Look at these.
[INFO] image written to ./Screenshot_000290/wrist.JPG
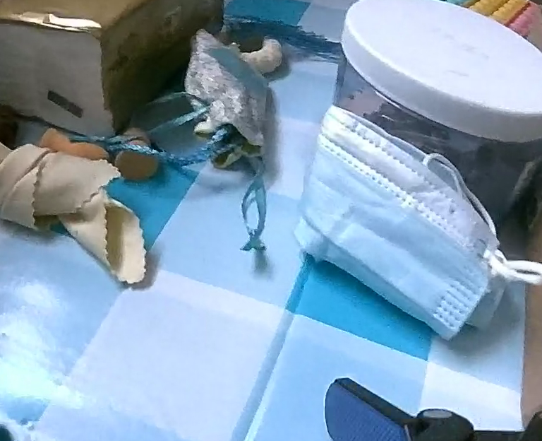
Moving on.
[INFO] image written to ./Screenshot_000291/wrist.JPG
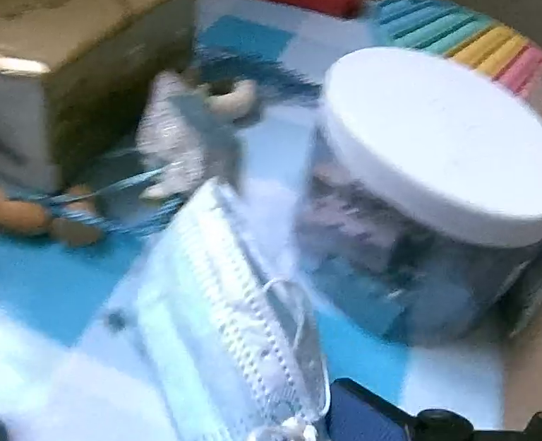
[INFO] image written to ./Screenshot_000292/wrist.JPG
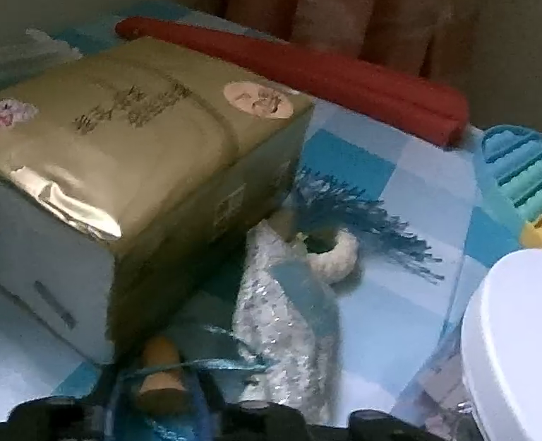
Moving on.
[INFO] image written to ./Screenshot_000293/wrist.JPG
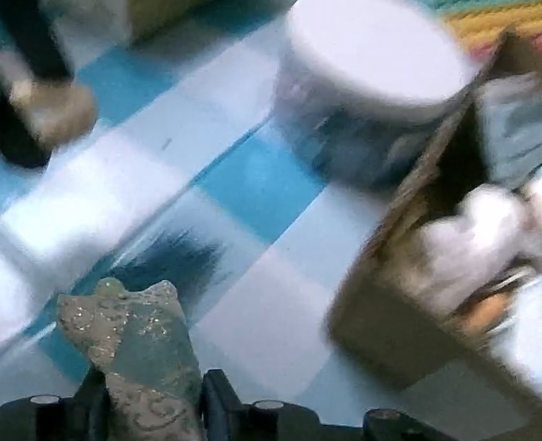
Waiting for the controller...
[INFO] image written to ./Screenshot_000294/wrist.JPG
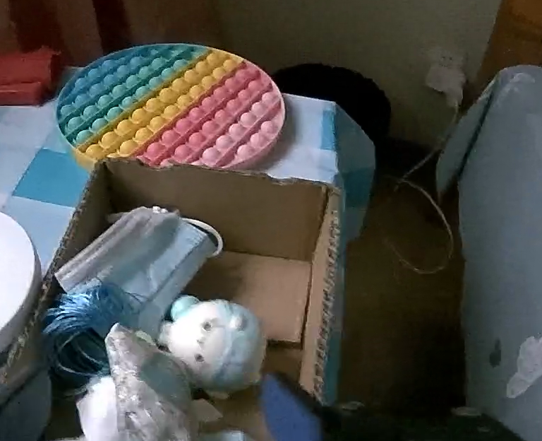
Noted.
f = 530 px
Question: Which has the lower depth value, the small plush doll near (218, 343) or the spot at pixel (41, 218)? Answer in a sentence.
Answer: That's the small plush doll near (218, 343).

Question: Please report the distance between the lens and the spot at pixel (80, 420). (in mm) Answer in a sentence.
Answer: The spot at pixel (80, 420) sits about 211 mm away.

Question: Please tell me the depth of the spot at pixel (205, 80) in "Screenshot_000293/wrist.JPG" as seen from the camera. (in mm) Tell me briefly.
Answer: Depth: 312 mm.

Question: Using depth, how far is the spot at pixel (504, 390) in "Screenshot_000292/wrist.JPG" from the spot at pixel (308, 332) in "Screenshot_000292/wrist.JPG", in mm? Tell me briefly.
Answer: About 72 mm apart.

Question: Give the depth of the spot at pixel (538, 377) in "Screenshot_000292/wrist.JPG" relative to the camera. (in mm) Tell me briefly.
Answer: Estimated at 118 mm.

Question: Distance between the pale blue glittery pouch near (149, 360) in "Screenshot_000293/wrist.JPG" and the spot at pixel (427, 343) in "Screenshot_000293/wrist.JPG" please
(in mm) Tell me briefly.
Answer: Around 111 mm.

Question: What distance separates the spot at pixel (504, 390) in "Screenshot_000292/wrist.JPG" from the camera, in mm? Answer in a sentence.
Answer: It's about 113 mm away.

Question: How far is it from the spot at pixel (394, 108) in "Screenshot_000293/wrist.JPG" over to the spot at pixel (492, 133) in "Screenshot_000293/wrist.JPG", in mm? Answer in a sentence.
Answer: My estimate is 67 mm.

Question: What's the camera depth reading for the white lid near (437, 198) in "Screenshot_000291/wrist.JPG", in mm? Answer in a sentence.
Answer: The white lid near (437, 198) in "Screenshot_000291/wrist.JPG" sits about 145 mm away.

